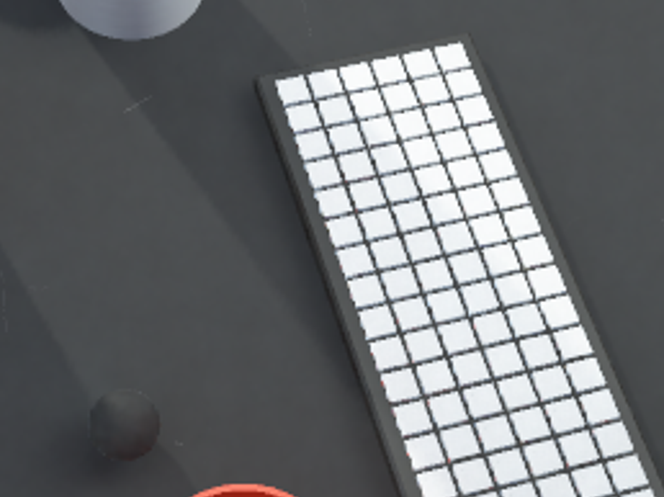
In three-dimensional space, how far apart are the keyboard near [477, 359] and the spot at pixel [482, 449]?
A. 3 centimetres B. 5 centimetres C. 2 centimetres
B

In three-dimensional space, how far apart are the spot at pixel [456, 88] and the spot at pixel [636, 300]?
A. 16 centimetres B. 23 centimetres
A

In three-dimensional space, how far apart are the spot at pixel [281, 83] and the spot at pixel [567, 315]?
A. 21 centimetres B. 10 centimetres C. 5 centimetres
A

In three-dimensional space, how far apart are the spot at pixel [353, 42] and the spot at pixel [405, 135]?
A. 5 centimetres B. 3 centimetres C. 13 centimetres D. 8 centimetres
D

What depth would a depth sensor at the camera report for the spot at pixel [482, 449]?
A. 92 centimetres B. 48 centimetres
A

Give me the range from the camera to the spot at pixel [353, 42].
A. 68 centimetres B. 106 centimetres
B

